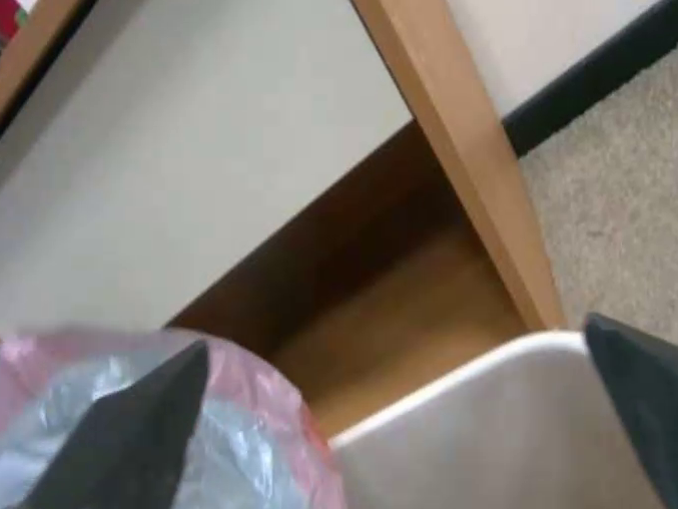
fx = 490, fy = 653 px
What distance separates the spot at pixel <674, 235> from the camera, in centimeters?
46.7 cm
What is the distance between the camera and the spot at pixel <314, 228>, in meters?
0.736 m
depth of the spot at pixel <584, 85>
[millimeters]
619 mm
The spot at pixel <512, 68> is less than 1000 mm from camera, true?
yes
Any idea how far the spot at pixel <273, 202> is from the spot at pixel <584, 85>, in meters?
0.472 m
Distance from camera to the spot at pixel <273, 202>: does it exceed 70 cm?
no
